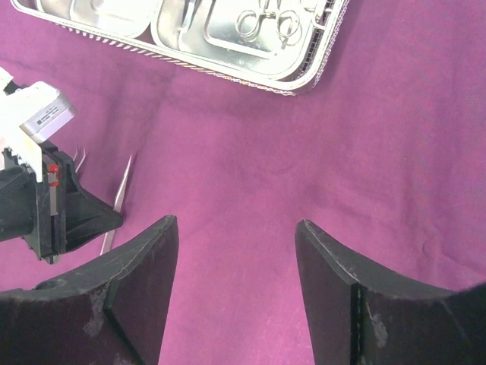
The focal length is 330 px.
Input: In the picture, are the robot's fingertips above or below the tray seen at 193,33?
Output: Below
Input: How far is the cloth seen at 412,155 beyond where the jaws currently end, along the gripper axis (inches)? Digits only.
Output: 5.3
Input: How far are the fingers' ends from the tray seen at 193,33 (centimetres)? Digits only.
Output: 28.5
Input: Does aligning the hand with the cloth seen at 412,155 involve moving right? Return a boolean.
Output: True
